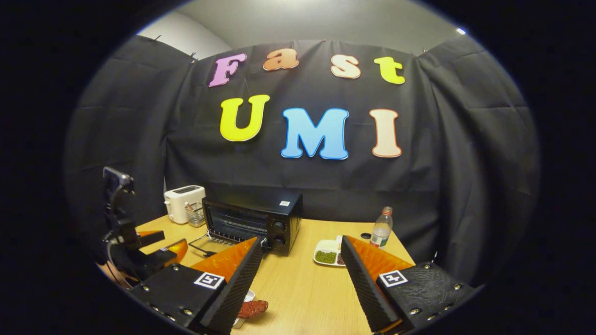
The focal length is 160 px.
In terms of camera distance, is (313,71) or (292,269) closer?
(292,269)

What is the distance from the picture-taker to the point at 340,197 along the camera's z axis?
763 mm

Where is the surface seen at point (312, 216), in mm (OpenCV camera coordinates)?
(72, 286, 788)

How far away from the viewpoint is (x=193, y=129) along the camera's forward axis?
0.905m

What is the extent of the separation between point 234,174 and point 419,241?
1161 millimetres

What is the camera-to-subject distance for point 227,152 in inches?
34.50

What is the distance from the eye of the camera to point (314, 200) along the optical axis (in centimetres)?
78.9

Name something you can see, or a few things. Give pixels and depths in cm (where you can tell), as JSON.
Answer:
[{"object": "food", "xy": [252, 308]}, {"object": "oven", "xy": [250, 224], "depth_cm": 59.4}]

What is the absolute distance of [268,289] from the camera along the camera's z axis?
0.951ft

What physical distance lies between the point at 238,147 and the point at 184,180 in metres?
0.522

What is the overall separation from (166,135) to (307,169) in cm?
111.8

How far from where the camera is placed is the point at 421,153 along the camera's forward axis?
2.230 ft

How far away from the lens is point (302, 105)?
805 mm

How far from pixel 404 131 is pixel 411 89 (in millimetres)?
358

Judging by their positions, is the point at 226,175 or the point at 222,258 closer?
the point at 222,258

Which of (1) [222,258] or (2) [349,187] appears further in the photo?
(2) [349,187]

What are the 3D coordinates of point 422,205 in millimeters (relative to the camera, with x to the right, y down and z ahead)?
(672, 227, 658)

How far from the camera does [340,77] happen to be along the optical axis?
0.774 metres
